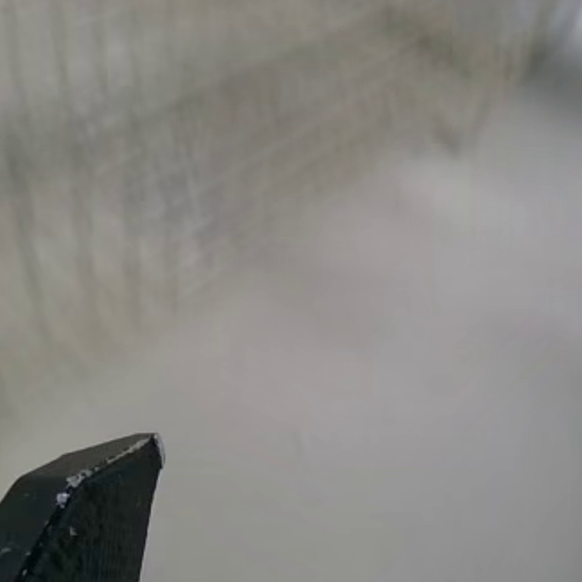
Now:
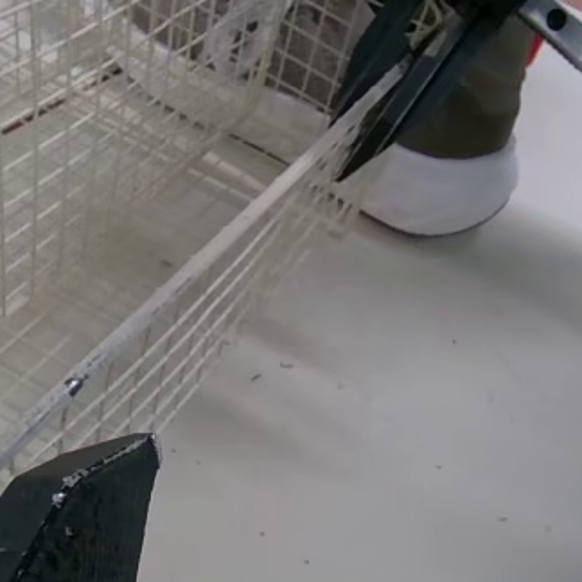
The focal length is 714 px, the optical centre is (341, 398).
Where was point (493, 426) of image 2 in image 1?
[550, 237]
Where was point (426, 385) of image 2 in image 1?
[485, 195]
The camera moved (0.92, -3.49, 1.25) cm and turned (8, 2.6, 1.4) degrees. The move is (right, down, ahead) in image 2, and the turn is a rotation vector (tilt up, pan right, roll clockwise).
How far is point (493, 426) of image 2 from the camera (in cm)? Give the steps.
Match in image 1: (550, 237)
Lens distortion: small
Corrected for the turn = (550, 237) rotated by (-8, -2.6, -1.4) degrees = (508, 336)
Shift in y = 336 - 426 = -90 px
Pixels from centre = 336 - 398 = -62 px
Depth = (focal length * move down - pixels from centre * move ahead) / shift = (714 * (-3.49) - (-62) * 1.25) / (-90) = (-2491.86 - (-77.5)) / (-90) = -2414.36 / (-90) = 26.8 cm
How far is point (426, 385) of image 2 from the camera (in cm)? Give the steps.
Match in image 1: (485, 195)
Lens distortion: small
Corrected for the turn = (485, 195) rotated by (-8, -2.6, -1.4) degrees = (444, 298)
Shift in y = 298 - 385 = -87 px
Pixels from centre = 298 - 398 = -100 px
Depth = (focal length * move down - pixels from centre * move ahead) / shift = (714 * (-3.49) - (-100) * 1.25) / (-87) = (-2491.86 - (-125)) / (-87) = -2366.86 / (-87) = 27.2 cm
